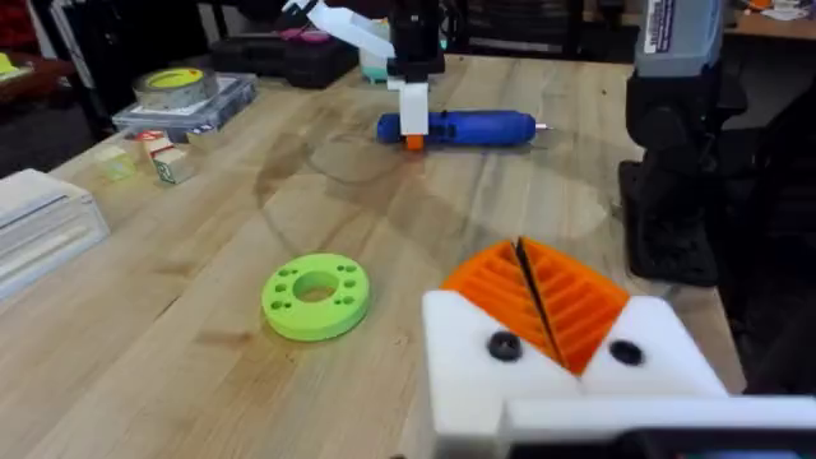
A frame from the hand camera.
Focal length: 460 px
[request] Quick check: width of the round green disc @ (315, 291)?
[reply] around 85 mm
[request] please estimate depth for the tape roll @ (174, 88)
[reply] around 649 mm
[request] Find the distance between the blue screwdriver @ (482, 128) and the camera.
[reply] around 582 mm
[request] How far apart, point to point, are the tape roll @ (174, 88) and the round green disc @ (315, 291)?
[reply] around 431 mm
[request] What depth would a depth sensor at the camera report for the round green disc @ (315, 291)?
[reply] around 401 mm
